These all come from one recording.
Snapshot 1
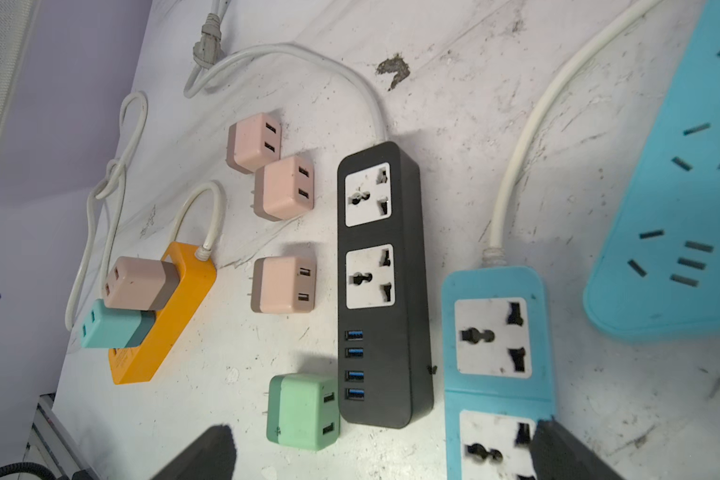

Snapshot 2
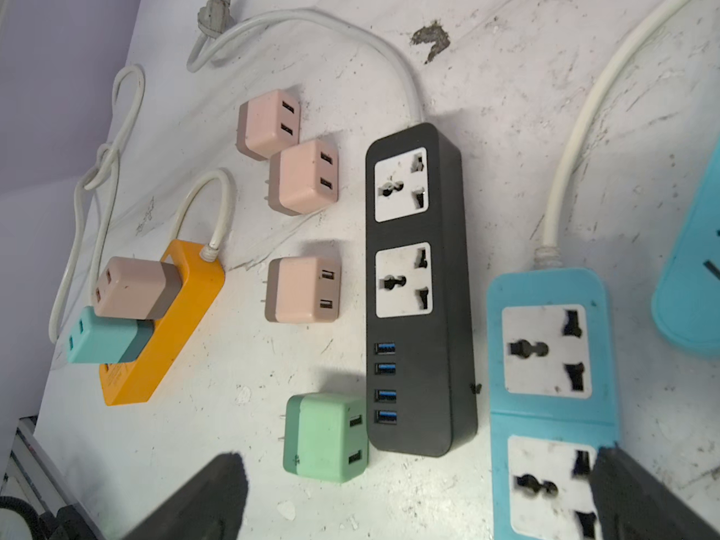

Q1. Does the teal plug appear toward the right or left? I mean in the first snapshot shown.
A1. Left.

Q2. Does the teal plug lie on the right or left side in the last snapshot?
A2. Left.

